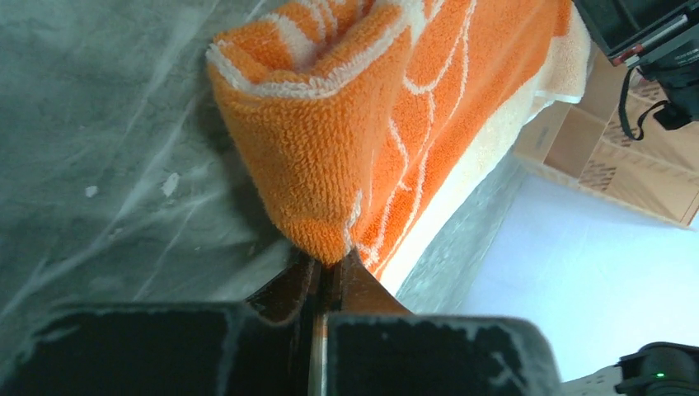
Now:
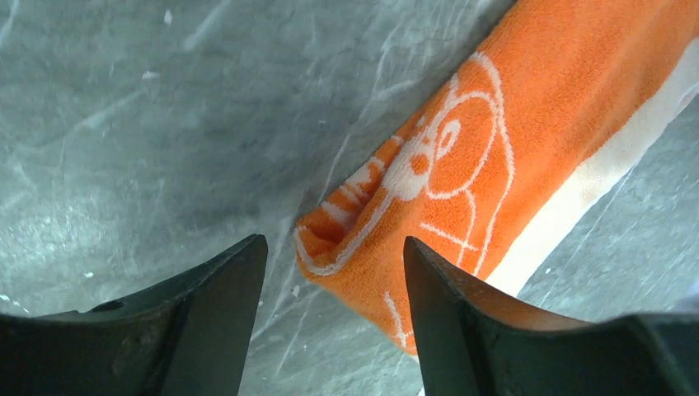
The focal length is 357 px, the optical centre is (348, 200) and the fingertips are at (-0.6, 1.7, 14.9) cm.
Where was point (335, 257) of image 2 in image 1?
[323, 71]
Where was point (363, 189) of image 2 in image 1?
[333, 11]
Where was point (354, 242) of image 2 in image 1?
[361, 58]
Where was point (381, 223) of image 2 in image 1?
[392, 51]
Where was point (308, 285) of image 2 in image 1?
[196, 176]
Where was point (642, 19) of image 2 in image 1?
out of view
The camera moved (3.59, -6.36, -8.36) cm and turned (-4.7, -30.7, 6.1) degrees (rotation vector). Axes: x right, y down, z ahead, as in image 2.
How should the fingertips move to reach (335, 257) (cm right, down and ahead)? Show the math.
Match in image 1: (323, 71)
Lens distortion: small
With the camera's turn undone = (323, 71) rotated by (4.7, 30.7, -6.1) degrees = (512, 13)
Shift in y = 13 - 257 = -244 px
Pixels from centre = 13 - 200 = -187 px
Depth = (focal length * move down - pixels from centre * move ahead) / shift = (357 * (-6.36) - (-187) * (-8.36)) / (-244) = (-2270.52 - 1563.32) / (-244) = -3833.84 / (-244) = 15.7 cm
Right of the camera = (x - centre x) * depth / focal length = (335 - 348) * 15.7 / 357 = -0.6 cm
Down from the camera = (y - centre y) * depth / focal length = (257 - 200) * 15.7 / 357 = 2.5 cm
From the fingertips = (right, down, depth) - fingertips = (-0.6, 2.5, 15.7) - (-0.6, 1.7, 14.9) = (0.0, 0.8, 0.8) cm
Between the fingers? maybe
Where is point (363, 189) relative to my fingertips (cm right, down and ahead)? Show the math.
Match in image 1: (333, 11)
Lens distortion: small
With the camera's turn undone = (333, 11) rotated by (4.7, 30.7, -6.1) degrees = (517, -63)
Shift in y = -63 - 189 = -252 px
Pixels from centre = -63 - 200 = -263 px
Depth = (focal length * move down - pixels from centre * move ahead) / shift = (357 * (-6.36) - (-263) * (-8.36)) / (-252) = (-2270.52 - 2198.68) / (-252) = -4469.2 / (-252) = 17.7 cm
Right of the camera = (x - centre x) * depth / focal length = (363 - 348) * 17.7 / 357 = 0.7 cm
Down from the camera = (y - centre y) * depth / focal length = (189 - 200) * 17.7 / 357 = -0.5 cm
From the fingertips = (right, down, depth) - fingertips = (0.7, -0.5, 17.7) - (-0.6, 1.7, 14.9) = (1.3, -2.2, 2.8) cm
Between the fingers? no
